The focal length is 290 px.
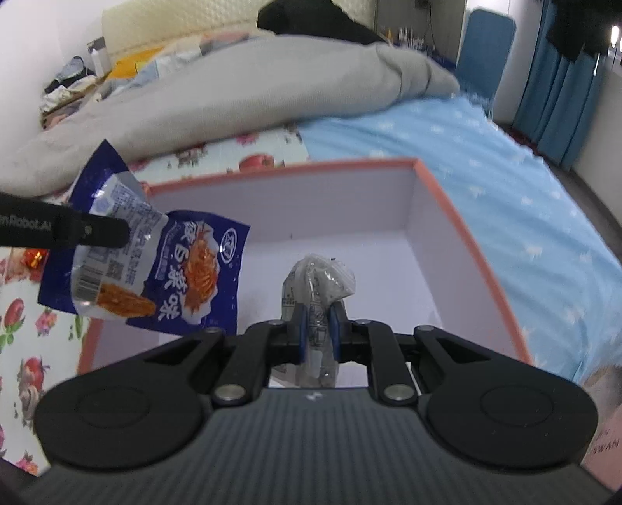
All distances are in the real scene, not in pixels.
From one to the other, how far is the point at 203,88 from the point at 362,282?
0.604 m

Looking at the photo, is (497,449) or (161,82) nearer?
(497,449)

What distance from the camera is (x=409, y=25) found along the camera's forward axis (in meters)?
1.526

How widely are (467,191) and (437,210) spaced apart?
216 mm

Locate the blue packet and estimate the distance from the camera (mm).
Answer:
(163, 268), 189 mm

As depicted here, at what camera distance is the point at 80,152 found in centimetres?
49.3

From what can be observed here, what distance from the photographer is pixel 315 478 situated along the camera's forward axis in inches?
1.34

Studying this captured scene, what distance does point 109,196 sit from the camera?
0.490ft

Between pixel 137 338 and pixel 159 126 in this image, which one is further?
pixel 159 126

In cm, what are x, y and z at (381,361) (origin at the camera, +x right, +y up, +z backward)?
(1.7, -3.2, -7.0)

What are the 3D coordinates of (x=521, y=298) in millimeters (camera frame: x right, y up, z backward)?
(275, -78, -308)

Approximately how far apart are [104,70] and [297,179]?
6.800ft

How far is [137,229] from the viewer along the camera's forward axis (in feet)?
0.550

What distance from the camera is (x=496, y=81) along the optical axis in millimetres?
1163

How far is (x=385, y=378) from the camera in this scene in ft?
0.201

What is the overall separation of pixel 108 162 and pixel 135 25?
1965mm

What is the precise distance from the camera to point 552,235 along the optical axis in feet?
1.254

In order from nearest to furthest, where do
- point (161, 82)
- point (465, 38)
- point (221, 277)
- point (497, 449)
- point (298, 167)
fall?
point (497, 449)
point (221, 277)
point (298, 167)
point (161, 82)
point (465, 38)
